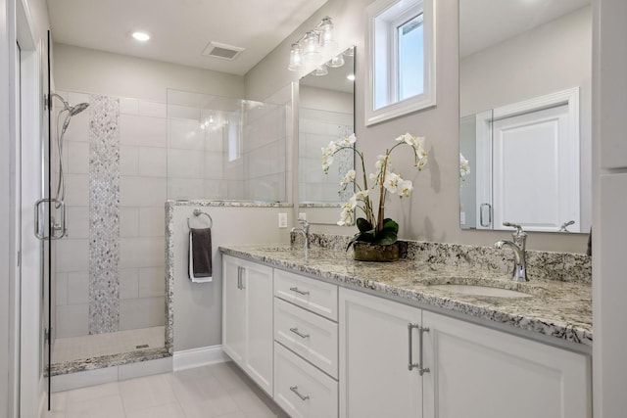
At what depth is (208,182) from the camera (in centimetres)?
306

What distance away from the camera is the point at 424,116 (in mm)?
2025

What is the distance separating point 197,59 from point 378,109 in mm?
2241

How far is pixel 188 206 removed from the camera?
2.88m

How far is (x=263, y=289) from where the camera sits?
2275 millimetres

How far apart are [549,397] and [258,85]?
3.58 metres

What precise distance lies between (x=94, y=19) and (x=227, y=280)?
2.20 m

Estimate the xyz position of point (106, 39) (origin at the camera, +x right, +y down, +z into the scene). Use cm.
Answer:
(-173, -142, 341)

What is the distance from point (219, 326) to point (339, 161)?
1489 mm

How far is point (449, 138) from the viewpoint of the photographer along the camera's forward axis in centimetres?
188

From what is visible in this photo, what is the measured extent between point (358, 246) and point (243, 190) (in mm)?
1412

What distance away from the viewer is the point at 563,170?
4.71 feet

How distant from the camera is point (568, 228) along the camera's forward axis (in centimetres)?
143

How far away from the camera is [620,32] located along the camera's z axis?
0.66 metres

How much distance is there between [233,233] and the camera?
3.01 metres

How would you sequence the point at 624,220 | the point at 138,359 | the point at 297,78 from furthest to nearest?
the point at 297,78
the point at 138,359
the point at 624,220

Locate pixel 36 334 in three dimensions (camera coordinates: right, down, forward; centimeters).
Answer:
(-142, 64, 209)

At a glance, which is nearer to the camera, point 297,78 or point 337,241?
point 337,241

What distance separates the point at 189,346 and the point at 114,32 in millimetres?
2528

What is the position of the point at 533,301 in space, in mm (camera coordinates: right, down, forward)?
(578, 244, 1071)

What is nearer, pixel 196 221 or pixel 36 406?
pixel 36 406

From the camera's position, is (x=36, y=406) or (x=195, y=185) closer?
(x=36, y=406)

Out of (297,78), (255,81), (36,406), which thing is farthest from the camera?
(255,81)
